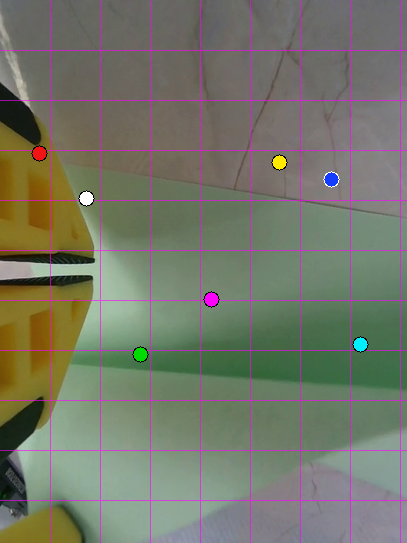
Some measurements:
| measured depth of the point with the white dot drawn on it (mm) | 96 |
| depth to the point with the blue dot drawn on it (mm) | 70 |
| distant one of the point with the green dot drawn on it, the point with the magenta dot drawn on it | point with the green dot drawn on it |
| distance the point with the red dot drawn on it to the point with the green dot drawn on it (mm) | 82 |
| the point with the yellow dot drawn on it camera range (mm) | 71 |
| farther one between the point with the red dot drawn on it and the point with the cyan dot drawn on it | point with the cyan dot drawn on it |
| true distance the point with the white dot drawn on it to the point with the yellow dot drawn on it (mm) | 55 |
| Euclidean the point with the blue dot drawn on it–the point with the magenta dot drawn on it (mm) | 47 |
